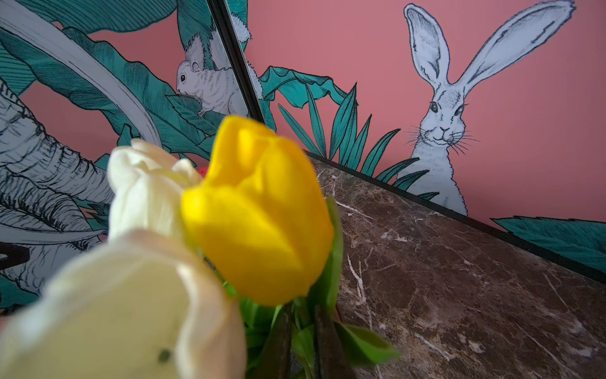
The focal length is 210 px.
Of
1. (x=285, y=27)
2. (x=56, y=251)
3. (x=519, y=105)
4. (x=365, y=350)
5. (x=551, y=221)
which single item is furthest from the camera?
(x=56, y=251)

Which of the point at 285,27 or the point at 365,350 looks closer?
the point at 365,350

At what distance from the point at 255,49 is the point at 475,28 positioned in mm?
464

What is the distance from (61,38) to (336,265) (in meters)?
0.607

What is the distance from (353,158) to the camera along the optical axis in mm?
531

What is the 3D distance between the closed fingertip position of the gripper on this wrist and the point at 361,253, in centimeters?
30.8

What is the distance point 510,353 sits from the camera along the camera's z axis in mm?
256

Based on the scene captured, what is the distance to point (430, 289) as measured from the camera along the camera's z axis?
0.318 metres

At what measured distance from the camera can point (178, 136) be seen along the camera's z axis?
57.8cm

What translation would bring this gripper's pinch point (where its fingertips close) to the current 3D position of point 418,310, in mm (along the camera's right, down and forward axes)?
(171, 104, 210)

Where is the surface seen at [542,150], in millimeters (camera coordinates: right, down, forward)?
(322, -55, 281)

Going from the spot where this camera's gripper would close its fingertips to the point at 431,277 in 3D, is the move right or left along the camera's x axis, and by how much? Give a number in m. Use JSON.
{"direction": "right", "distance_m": 0.204}

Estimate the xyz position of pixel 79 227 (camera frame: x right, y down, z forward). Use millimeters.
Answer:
(-523, 73, 501)

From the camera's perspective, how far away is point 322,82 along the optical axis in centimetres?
46.4

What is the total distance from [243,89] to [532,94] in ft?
2.062

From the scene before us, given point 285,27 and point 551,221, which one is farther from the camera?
point 285,27

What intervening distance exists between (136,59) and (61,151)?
0.773ft

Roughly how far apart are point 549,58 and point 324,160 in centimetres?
40.9

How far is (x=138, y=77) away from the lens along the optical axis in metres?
0.475

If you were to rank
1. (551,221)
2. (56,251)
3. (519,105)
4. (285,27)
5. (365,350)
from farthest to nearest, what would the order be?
1. (56,251)
2. (285,27)
3. (551,221)
4. (519,105)
5. (365,350)

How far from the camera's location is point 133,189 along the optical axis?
70mm

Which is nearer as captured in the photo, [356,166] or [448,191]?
[448,191]

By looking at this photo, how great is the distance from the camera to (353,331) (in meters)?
0.082

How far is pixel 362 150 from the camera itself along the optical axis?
0.498 meters

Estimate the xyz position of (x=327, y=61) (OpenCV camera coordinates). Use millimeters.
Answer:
(55, -248, 424)

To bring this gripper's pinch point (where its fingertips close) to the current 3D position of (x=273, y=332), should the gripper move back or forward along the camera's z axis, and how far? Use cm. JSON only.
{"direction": "back", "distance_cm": 2.1}

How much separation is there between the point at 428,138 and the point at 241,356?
1.378 feet
